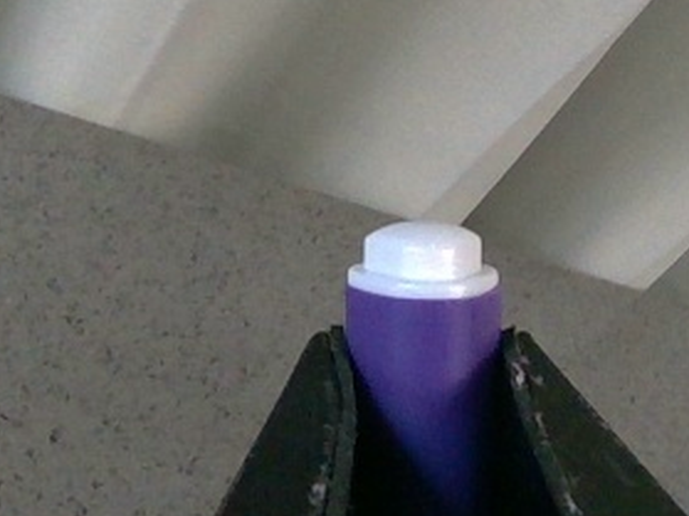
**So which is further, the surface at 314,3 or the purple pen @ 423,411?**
the surface at 314,3

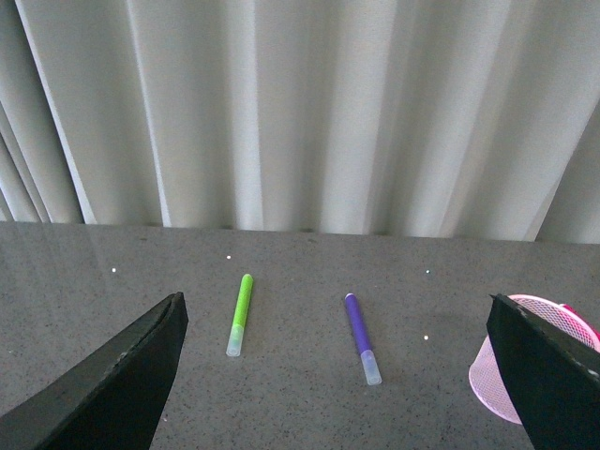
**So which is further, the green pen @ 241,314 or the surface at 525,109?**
the surface at 525,109

